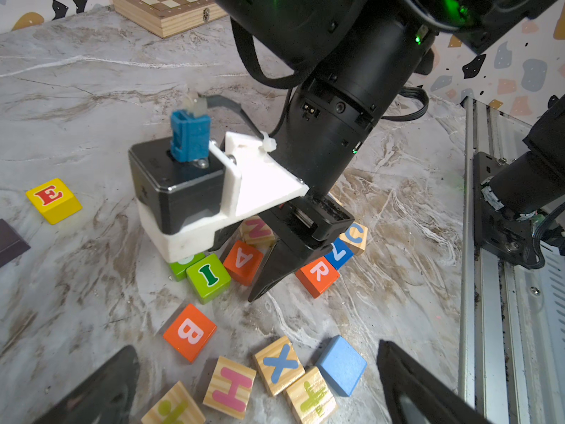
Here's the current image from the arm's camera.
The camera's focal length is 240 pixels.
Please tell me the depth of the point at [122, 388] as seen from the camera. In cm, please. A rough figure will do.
roughly 7 centimetres
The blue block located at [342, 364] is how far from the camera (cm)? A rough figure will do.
roughly 19 centimetres
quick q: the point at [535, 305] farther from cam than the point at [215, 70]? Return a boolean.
false
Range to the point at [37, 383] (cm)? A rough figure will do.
roughly 14 centimetres
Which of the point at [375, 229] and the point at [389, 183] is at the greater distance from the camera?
the point at [389, 183]
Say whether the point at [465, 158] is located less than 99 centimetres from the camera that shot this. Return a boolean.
true
